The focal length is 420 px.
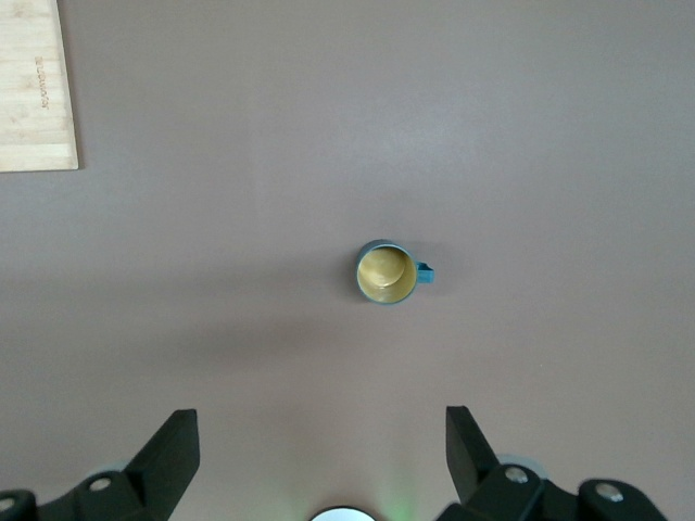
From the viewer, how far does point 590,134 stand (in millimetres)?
609

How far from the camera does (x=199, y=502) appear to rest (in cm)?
70.6

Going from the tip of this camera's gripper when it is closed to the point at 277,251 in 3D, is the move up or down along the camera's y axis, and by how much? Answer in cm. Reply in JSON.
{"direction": "up", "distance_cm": 7.6}

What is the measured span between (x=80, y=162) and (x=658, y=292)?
900 millimetres

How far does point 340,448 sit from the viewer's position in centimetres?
68.9

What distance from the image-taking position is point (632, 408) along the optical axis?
0.676 m

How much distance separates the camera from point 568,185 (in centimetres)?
62.0

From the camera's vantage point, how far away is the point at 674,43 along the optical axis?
588 millimetres

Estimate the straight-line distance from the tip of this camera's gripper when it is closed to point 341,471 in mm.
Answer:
605

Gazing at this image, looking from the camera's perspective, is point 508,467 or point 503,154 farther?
point 503,154

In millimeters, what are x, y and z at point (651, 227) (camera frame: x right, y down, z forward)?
(455, -53, 630)

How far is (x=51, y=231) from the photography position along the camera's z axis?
0.634 meters

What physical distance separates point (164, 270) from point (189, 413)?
539mm

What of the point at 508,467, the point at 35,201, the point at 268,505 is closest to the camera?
the point at 508,467

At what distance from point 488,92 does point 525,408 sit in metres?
0.494

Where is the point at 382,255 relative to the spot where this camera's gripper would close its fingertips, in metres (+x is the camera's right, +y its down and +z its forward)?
(0.060, -0.070, 0.471)

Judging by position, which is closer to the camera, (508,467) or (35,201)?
(508,467)

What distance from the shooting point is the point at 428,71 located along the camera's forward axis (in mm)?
596

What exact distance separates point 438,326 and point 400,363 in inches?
3.31

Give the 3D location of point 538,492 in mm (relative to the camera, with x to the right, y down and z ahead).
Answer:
(44, 54, 98)

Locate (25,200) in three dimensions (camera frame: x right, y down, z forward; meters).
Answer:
(-0.489, -0.093, 0.627)

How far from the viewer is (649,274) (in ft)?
2.102

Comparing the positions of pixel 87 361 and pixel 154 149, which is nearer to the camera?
pixel 154 149

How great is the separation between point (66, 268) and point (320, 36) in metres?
0.518

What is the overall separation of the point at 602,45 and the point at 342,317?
0.543 metres

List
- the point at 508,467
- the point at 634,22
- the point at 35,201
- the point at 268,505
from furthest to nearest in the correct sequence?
the point at 268,505 > the point at 35,201 > the point at 634,22 > the point at 508,467

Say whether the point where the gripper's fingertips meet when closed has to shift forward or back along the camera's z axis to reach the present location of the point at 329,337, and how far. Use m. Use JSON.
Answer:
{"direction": "forward", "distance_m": 0.495}
